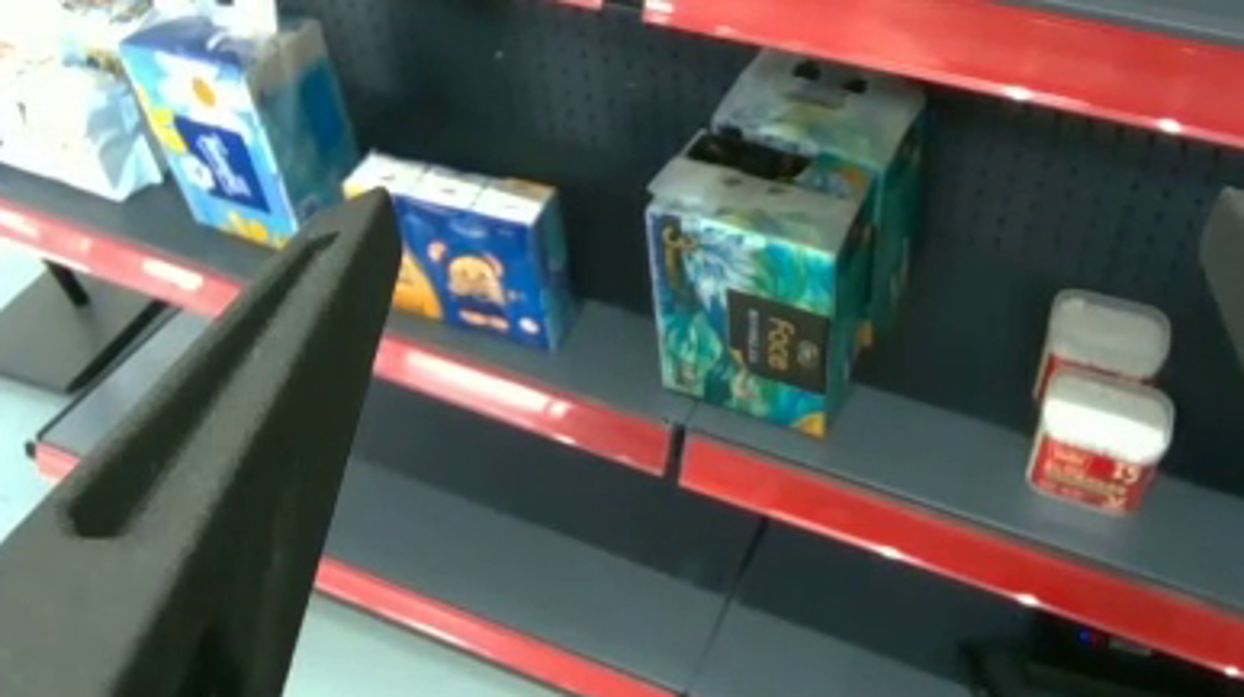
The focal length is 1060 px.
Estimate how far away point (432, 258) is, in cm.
78.2
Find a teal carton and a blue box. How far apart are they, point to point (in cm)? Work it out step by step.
Teal carton: at (763, 239), depth ≈ 65.6 cm
Blue box: at (239, 94), depth ≈ 77.3 cm
Offset in the image plane ≈ 39.4 cm
Depth offset = 77.3 − 65.6 = 11.7 cm
Total distance = √(offset in the image plane² + depth offset²) = √(39.4² + 11.7²) = 41.1 cm
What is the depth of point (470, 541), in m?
1.049
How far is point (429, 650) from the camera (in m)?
1.062
